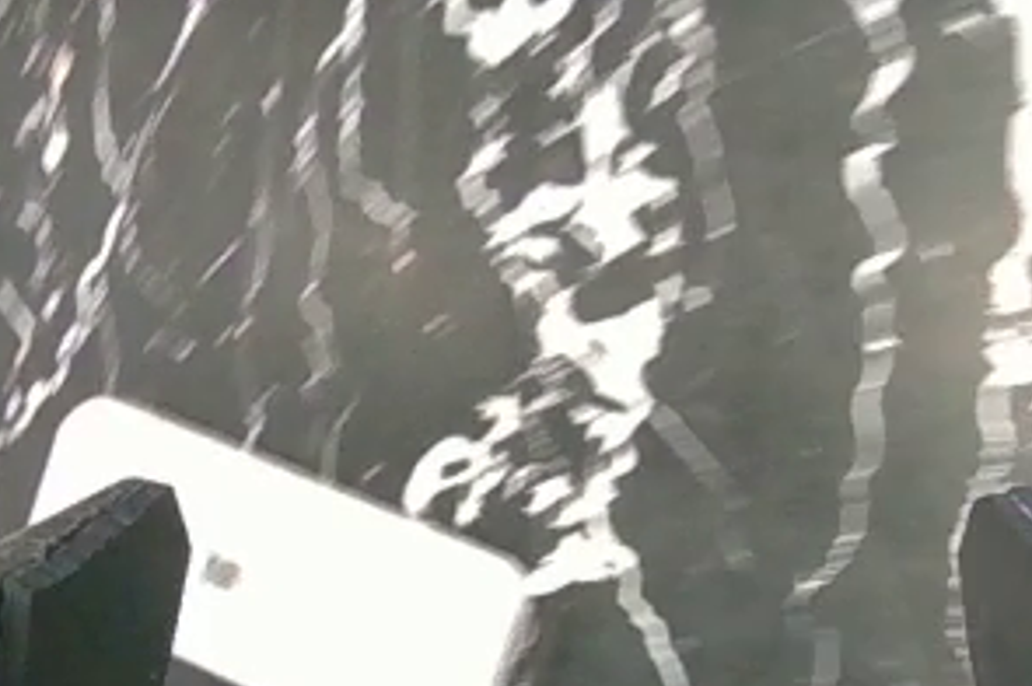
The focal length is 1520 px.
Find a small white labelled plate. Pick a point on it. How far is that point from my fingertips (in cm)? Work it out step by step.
Where the fingertips would meet: at (562, 521), depth: about 14.9 cm
Small white labelled plate: at (358, 614), depth: about 34.2 cm
Ahead = object depth - fingertip depth = 34.2 - 14.9 = 19.3 cm
Right of the fingertips: about -5.6 cm
Down from the fingertips: about 4.4 cm
Distance = sqrt(ahead^2 + right^2 + down^2) = sqrt(19.3^2 + (-5.6)^2 + 4.4^2) = 20.6 cm
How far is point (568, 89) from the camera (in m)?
0.359
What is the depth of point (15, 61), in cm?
41.9
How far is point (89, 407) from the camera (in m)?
0.381
